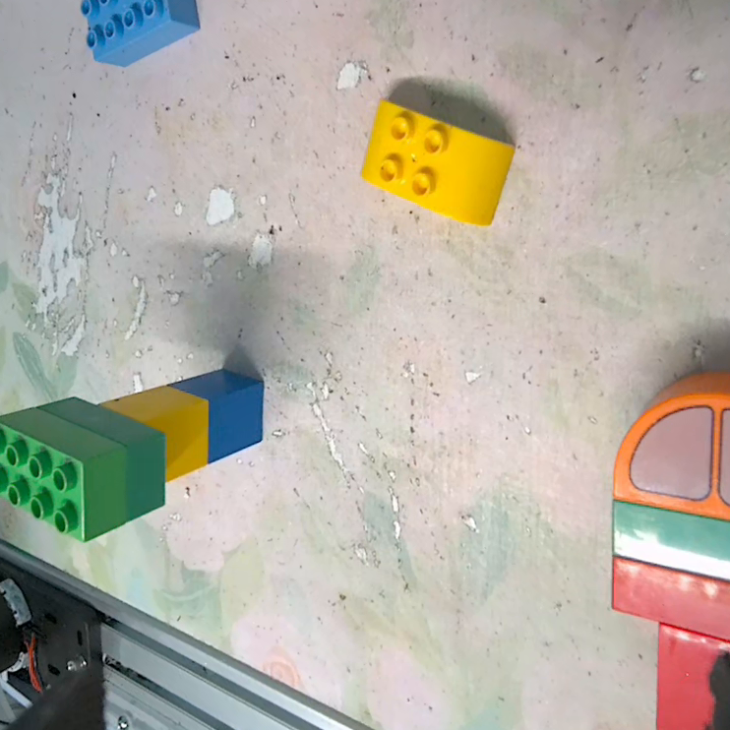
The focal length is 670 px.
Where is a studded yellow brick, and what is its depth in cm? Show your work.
Position in the image: (430, 163)
Opposite edges: (370, 142), (501, 189)
Apparent size = √((501 - 370)² + (189 - 142)²) = 139 px
Physical size ≈ 5.7 cm
Distance from the camera = focal length · physical size / apparent size = 670 · 5.7 / 139 = 27.5 cm
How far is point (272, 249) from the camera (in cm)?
33.7
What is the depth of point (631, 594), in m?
0.225
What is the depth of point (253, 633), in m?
0.380
